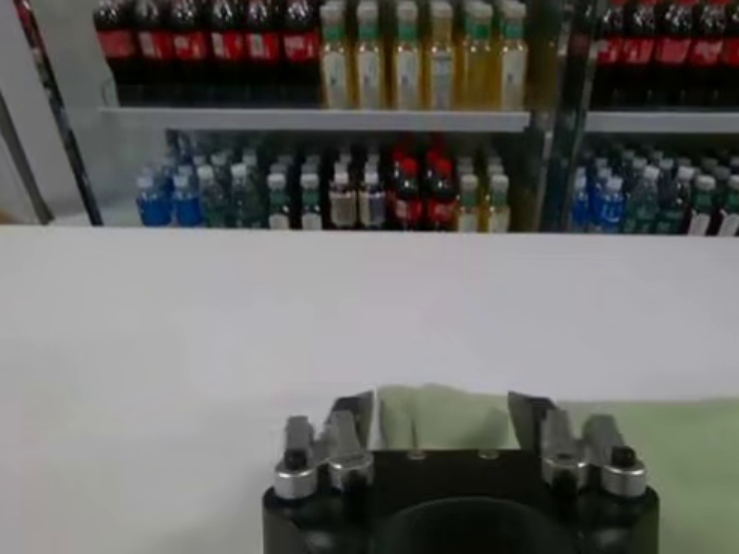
Between pixel (154, 440) and pixel (364, 188), the one lying at greater depth is pixel (364, 188).
The estimated depth of pixel (571, 26) from the camera is 865 mm.
Pixel (721, 213) sits 1108 mm from the camera.
Going straight from pixel (154, 440) to pixel (733, 119) covers 1226 mm.
